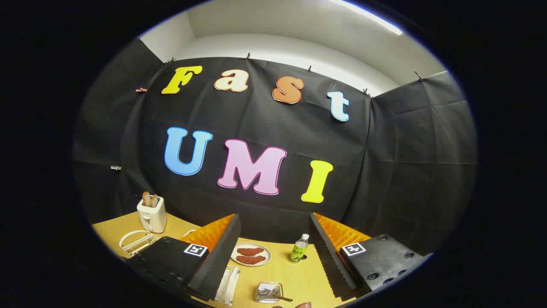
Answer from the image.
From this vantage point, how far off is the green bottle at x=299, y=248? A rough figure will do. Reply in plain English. 18 in.
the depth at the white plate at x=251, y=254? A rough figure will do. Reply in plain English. It's about 19 in away.
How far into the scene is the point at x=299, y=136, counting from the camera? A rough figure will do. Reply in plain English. Its depth is about 30 in.
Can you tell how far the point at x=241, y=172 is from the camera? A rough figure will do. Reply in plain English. Around 28 in.
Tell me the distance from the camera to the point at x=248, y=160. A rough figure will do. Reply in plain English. 28 in from the camera.
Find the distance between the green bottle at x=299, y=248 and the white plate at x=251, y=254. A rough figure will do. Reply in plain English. They're about 9 in apart.
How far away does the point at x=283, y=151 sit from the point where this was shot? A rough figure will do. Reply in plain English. The point at x=283, y=151 sits about 29 in away.
